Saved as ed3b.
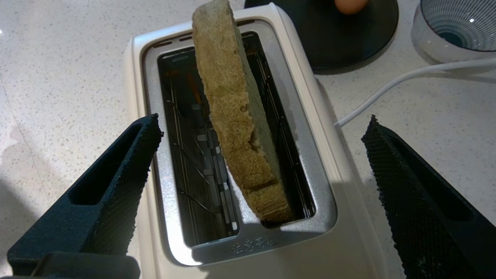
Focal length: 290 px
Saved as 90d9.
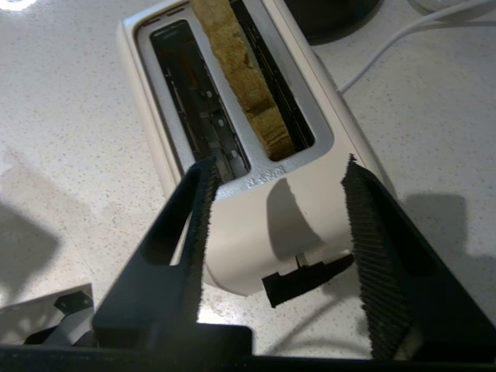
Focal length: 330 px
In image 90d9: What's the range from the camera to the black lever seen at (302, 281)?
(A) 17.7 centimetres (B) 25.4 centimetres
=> A
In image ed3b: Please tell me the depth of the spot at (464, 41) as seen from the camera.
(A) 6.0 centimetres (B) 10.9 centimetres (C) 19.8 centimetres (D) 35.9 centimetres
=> D
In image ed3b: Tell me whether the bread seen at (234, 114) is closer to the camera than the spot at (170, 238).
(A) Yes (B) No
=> A
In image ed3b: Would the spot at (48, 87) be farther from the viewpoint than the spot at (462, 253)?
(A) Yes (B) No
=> A
